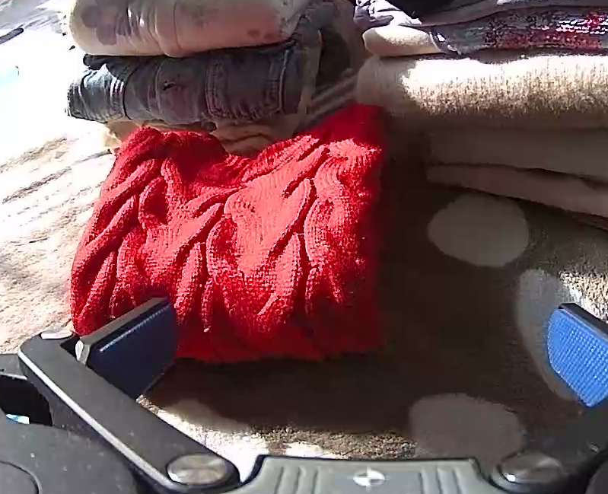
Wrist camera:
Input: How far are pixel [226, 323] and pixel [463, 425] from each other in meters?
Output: Around 0.132 m.
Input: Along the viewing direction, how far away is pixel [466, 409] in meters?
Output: It's about 0.276 m away.
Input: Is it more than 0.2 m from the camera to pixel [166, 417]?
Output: Yes
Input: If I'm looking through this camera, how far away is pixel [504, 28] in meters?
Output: Somewhere near 0.302 m.
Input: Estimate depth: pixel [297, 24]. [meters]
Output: The depth is 0.443 m.
